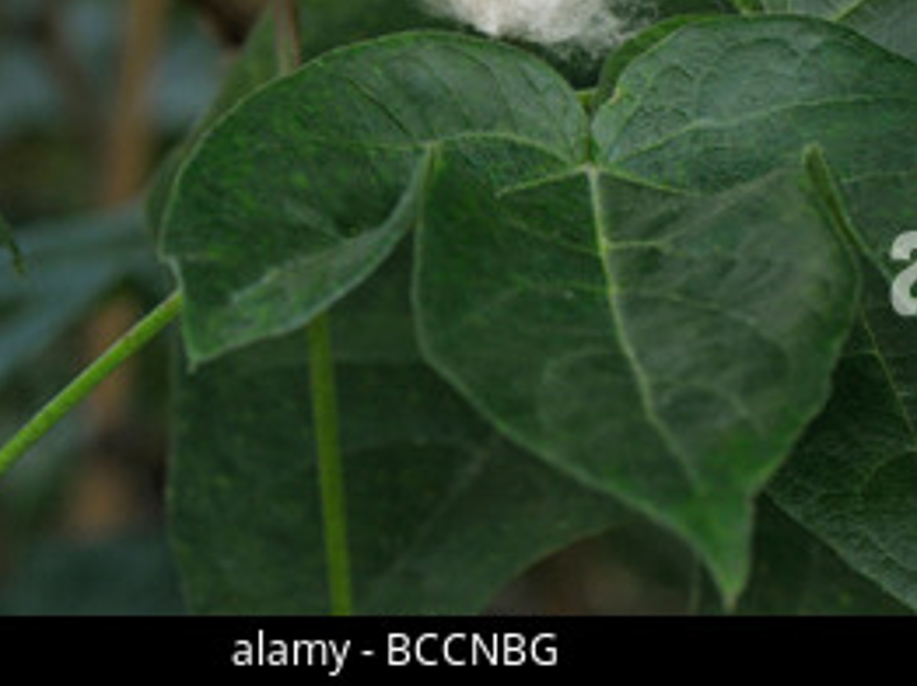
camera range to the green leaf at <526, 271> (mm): 372
